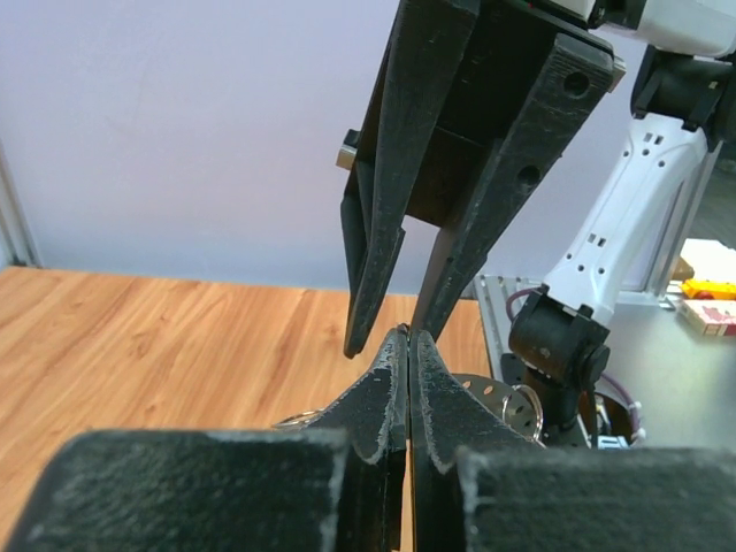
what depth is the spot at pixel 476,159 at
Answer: around 17.9 centimetres
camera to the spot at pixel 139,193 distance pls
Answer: around 78.9 centimetres
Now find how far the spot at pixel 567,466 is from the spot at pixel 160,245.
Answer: around 87.1 centimetres
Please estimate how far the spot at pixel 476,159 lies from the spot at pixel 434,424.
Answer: around 12.3 centimetres
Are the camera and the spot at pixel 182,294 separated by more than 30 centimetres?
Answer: yep
